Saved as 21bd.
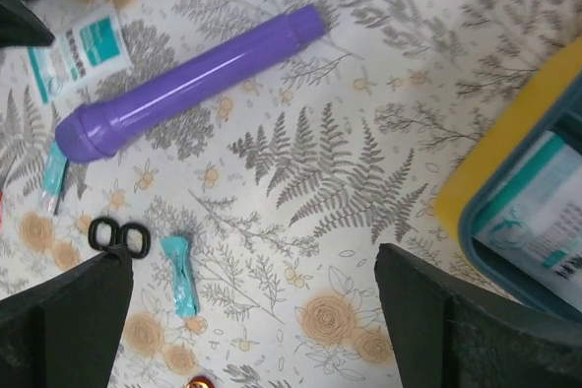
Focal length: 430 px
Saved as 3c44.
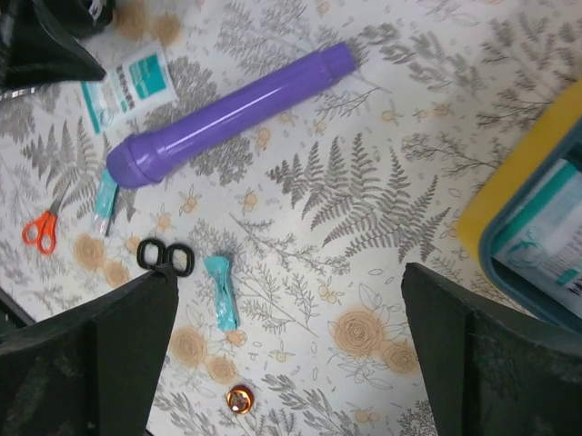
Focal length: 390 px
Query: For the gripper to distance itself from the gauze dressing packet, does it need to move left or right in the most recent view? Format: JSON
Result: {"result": "left"}
